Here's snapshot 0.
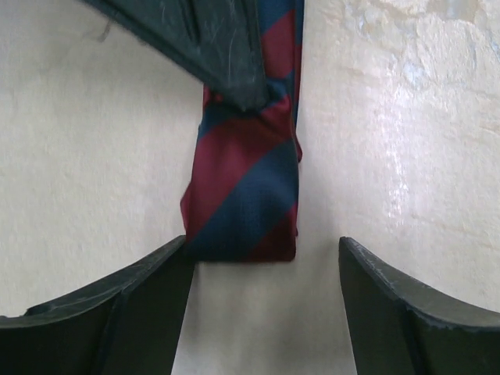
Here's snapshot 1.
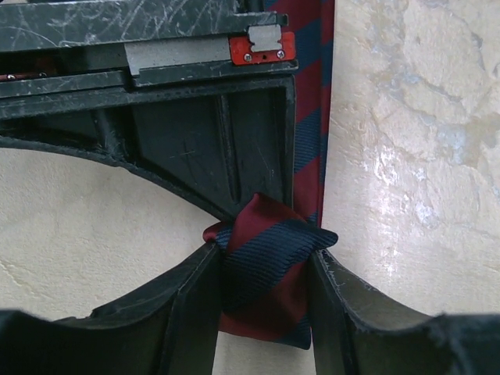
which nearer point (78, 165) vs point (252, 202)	Point (252, 202).
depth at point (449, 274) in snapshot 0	14.7 cm.
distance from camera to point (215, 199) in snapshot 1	13.6 cm.
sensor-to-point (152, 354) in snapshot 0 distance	10.2 cm.
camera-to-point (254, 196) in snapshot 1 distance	13.7 cm.
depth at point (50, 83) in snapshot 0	17.1 cm.
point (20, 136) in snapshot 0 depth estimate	17.0 cm.
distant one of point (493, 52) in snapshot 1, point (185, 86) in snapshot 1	Point (493, 52) in snapshot 1.
